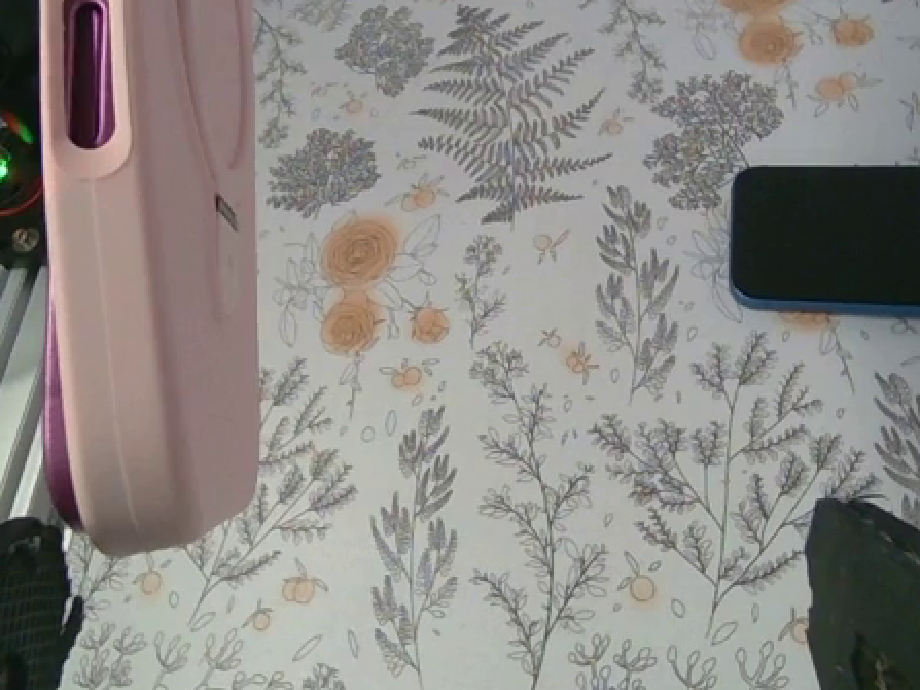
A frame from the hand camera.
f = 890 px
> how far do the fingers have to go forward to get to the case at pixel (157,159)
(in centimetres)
Around 2.0 cm
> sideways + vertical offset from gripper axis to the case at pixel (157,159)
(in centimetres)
3.2 cm left, 3.9 cm up
